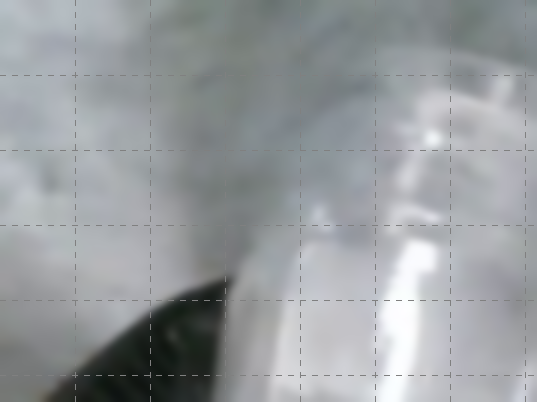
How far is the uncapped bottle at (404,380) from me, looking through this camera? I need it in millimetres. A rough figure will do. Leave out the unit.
116
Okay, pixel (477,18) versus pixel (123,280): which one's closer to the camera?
pixel (477,18)
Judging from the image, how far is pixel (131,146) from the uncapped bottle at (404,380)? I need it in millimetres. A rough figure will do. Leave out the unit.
46
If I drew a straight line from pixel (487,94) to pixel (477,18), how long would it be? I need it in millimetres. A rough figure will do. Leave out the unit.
9
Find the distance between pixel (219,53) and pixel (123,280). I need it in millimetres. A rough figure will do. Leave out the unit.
36
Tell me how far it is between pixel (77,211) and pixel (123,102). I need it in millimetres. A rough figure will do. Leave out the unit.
17
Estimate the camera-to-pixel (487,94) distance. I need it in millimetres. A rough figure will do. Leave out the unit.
106
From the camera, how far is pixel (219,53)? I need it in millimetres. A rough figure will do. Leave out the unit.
109
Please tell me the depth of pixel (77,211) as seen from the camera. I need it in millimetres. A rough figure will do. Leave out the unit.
123
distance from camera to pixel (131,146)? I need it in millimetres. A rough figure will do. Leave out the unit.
117
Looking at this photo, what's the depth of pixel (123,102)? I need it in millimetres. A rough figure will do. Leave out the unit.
115
